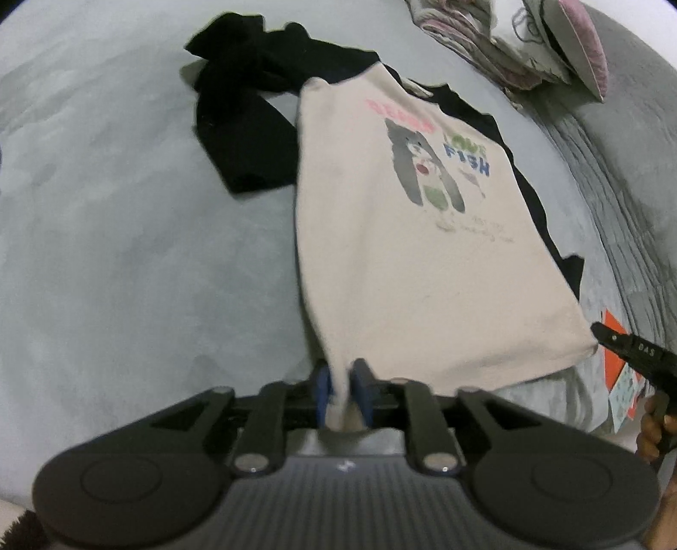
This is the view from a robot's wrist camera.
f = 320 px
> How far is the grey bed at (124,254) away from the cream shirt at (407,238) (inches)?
8.0in.
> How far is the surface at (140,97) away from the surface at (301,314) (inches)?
8.6in.
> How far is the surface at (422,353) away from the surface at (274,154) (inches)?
7.0in.
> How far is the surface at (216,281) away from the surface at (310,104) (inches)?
7.5in.
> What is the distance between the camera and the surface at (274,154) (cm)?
22.6cm.
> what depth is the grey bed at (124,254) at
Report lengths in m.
0.150m.
